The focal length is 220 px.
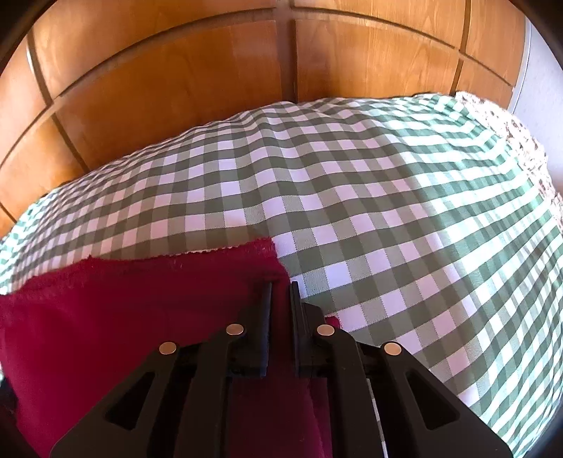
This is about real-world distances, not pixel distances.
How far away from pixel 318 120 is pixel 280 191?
116mm

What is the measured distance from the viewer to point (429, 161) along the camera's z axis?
0.600 feet

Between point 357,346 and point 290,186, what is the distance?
0.12m

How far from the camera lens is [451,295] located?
0.374 feet

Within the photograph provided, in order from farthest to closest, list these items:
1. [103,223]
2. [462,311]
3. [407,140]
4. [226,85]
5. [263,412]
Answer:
1. [226,85]
2. [407,140]
3. [103,223]
4. [462,311]
5. [263,412]

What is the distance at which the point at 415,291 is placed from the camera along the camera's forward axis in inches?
4.74

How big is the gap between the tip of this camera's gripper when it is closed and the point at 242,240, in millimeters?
43

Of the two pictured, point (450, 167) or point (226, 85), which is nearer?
point (450, 167)

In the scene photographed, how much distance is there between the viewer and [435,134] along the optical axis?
207mm

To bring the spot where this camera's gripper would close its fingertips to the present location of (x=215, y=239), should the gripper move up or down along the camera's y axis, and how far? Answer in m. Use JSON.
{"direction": "up", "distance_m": 0.034}

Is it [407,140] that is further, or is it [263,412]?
[407,140]

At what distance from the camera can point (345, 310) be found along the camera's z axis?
116 mm

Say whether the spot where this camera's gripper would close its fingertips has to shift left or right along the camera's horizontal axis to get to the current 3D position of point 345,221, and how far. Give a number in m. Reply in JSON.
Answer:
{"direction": "right", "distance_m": 0.044}

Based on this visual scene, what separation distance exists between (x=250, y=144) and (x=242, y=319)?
0.15 meters

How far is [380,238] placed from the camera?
0.14 m

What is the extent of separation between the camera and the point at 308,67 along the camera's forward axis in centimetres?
24.7

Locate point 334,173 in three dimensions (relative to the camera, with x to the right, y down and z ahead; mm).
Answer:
(44, -51, 171)

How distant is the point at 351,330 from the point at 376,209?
0.09 meters

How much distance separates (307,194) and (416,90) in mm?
375

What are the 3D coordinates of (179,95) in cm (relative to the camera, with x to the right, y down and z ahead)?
(-14.3, -19.8, 23.7)

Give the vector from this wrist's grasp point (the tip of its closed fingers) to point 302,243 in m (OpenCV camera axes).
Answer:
(0.012, -0.032, 0.006)

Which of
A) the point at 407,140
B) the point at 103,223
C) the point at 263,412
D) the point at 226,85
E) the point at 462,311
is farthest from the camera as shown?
the point at 226,85

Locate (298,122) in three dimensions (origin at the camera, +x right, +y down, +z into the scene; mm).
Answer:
(18, -121, 209)

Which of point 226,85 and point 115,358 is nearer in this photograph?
point 115,358

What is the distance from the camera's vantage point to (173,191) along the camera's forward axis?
16.4 centimetres

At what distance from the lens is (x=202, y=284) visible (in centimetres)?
11.7

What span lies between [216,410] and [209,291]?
7.9 cm
